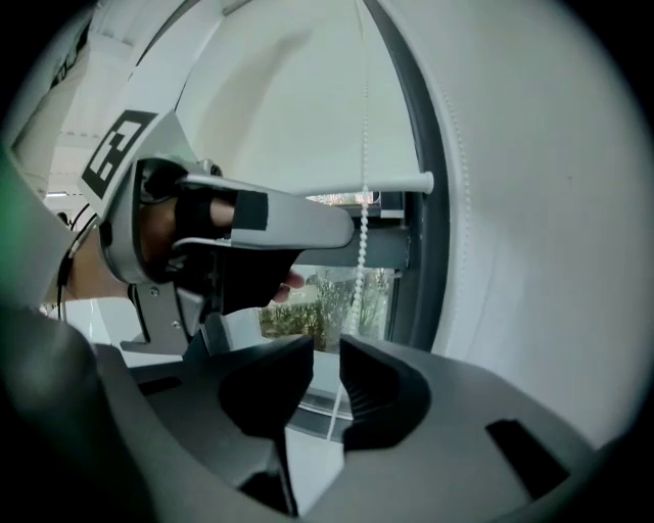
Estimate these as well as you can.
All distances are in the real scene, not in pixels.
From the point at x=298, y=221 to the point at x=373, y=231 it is 17 cm.
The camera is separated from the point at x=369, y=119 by 15 cm.
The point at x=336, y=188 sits 17 cm from the camera.
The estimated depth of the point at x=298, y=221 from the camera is 8 cm.
